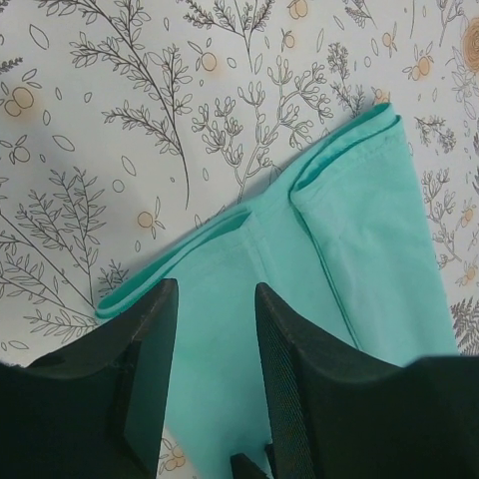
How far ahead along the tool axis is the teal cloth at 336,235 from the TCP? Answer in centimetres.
Around 9.4 cm to go.
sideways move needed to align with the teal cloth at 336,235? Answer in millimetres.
For the teal cloth at 336,235: 83 mm to the right.
